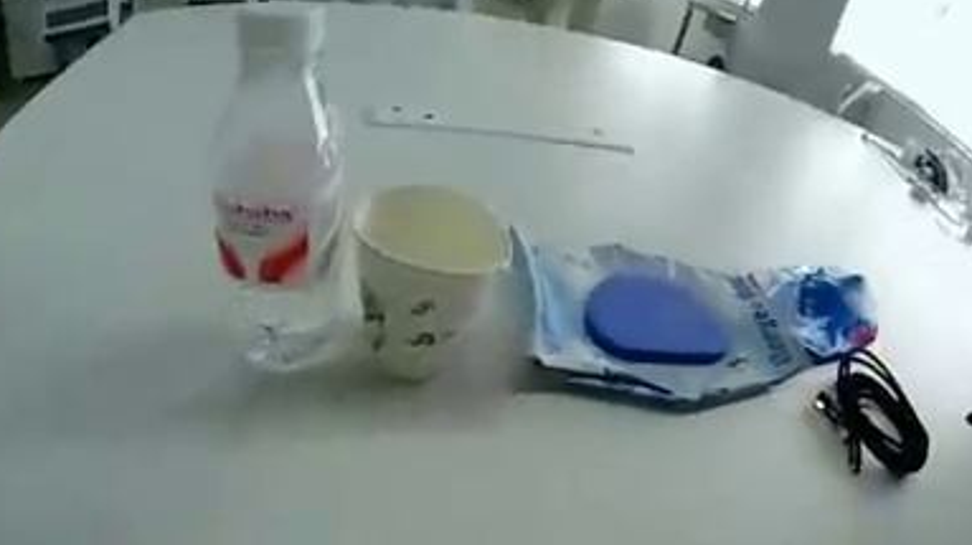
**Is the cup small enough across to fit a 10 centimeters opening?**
yep

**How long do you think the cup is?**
8.9 centimeters

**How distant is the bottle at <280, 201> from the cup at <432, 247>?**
8.6 centimeters

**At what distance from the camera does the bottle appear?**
19.3 centimeters

